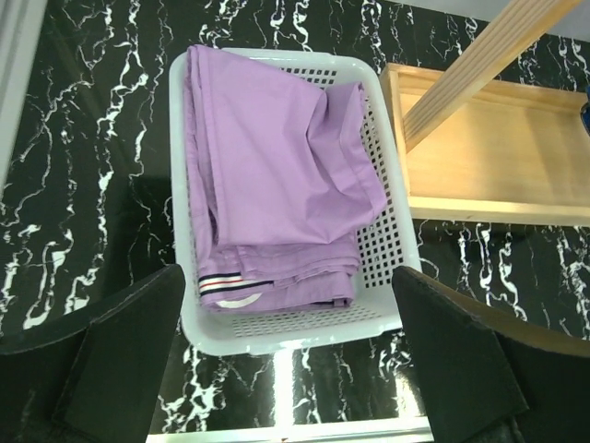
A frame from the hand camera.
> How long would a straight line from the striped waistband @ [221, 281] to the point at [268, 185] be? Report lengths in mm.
122 mm
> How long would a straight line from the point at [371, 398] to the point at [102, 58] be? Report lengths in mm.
596 mm
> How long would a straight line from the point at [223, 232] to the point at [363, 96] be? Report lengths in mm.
260 mm
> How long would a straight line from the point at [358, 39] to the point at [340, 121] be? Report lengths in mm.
297 mm
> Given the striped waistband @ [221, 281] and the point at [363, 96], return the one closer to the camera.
the striped waistband @ [221, 281]
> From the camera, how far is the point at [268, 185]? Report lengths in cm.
41.9 cm
